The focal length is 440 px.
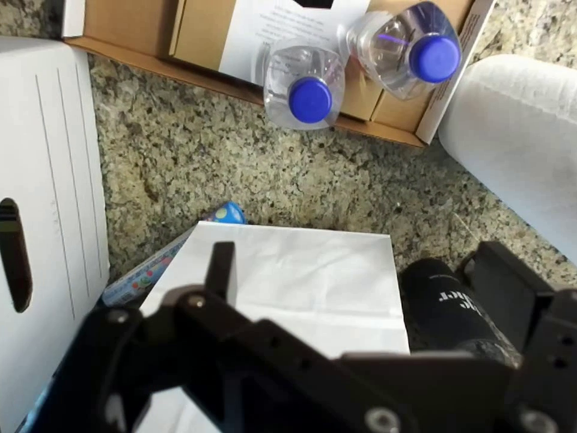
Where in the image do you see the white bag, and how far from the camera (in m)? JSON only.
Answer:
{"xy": [321, 281], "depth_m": 0.433}

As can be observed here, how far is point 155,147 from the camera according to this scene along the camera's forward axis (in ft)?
1.72

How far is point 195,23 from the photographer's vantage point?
1.449 ft

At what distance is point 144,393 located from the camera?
0.365 ft

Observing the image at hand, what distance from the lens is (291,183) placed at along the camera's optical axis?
554 mm

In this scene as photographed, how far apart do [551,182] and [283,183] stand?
30.4cm

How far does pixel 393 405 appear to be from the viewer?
0.07 metres

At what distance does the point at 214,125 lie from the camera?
517 millimetres

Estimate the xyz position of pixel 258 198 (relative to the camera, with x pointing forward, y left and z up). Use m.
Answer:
(0.561, 0.039, 0.023)

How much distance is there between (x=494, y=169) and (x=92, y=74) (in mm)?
428

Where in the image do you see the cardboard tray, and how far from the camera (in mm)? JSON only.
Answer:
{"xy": [129, 55], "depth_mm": 459}

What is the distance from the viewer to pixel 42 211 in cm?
39.6

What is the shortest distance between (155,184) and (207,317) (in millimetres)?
466

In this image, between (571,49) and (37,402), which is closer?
(37,402)

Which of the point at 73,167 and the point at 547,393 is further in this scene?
the point at 73,167

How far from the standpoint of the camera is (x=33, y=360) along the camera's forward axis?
398 mm

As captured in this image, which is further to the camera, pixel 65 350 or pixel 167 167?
pixel 167 167

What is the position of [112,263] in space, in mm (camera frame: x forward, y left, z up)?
(591, 240, -64)

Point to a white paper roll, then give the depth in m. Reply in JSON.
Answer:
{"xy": [538, 150], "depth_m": 0.338}

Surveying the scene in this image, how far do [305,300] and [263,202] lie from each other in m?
0.19
